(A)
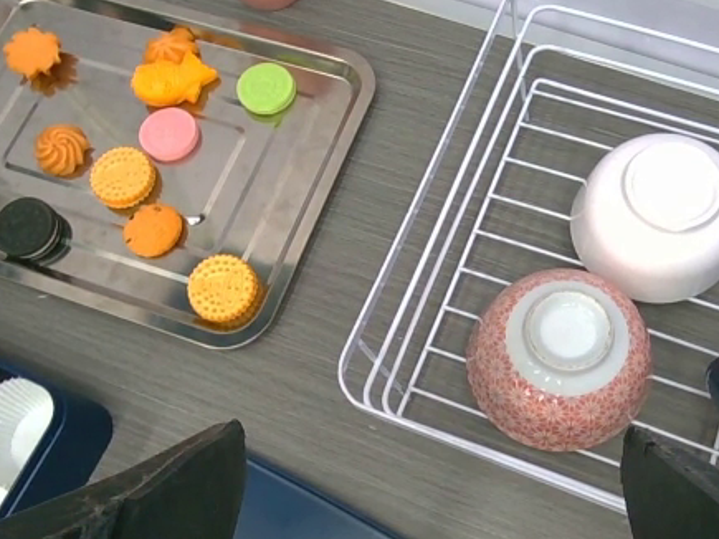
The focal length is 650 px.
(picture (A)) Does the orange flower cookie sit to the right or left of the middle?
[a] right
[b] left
[b] left

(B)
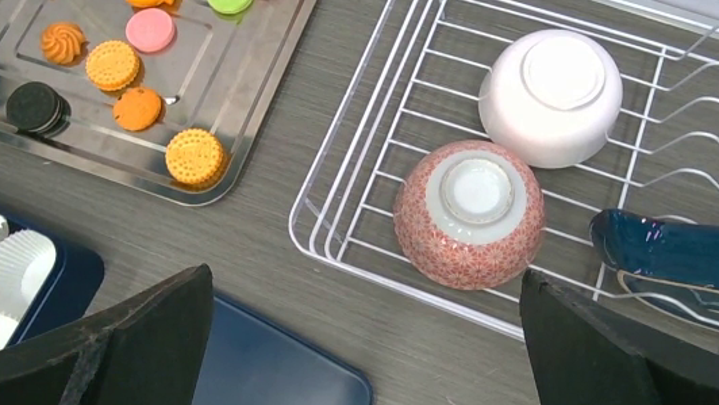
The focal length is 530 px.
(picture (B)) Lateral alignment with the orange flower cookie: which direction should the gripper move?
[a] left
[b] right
[a] left

